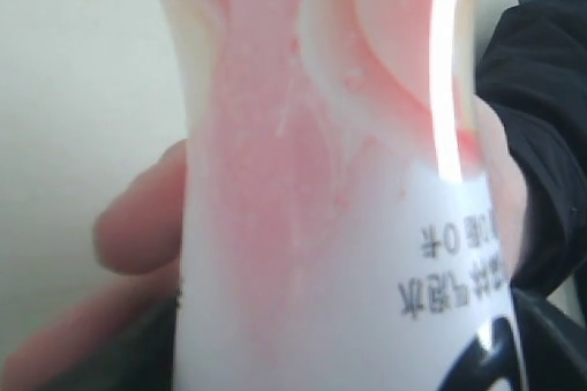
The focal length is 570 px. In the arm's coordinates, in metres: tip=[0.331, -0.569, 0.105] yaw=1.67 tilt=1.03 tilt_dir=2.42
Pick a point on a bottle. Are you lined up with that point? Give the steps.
Bottle: at (350, 340)
Going straight down, the gripper lands at: (90, 330)
Gap right in the image ~ -0.041 m (measured parallel to the ground, though from here the point appears right of the landing spot)
Gap up in the image ~ -0.002 m
Image right, in the arm's axes = (cos(yaw), sin(yaw)) = (cos(1.67), sin(1.67)) = (-0.099, 0.995)
Image up, in the arm's axes = (-sin(yaw), cos(yaw)) = (-0.995, -0.099)
Move = gap right * image right + gap up * image up = -0.041 * (-0.099, 0.995) + (-0.002) * (-0.995, -0.099) = (0.006, -0.041) m
Goal = tip + move = (0.331, -0.569) + (0.006, -0.041) = (0.337, -0.610) m
Length of the move = sqrt(0.006**2 + (-0.041)**2) = 0.041 m
Lined up (within 0.02 m)? 0.041 >= 0.02, so no
